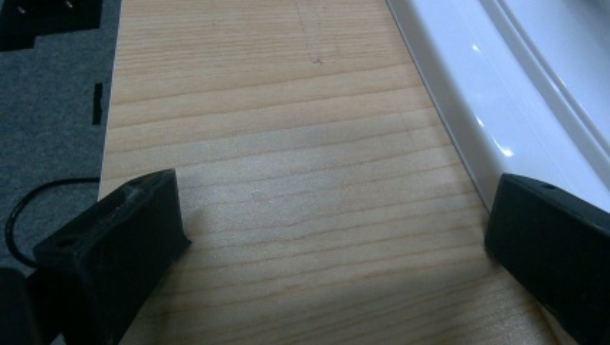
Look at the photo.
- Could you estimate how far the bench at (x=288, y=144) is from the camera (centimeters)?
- The bench at (x=288, y=144) sits about 11.4 cm away.
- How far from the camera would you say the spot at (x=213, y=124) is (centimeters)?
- Its depth is about 11.7 cm.
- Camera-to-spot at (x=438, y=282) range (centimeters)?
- Close to 9.5 cm.
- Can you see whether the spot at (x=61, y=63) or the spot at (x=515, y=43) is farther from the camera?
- I'd go with the spot at (x=61, y=63).
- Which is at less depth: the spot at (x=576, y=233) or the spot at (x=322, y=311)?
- The spot at (x=576, y=233) is in front.
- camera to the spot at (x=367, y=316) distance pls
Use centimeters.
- Looks like 9.1 cm.
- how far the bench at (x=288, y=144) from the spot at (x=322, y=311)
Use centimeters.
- That's roughly 5.7 cm.
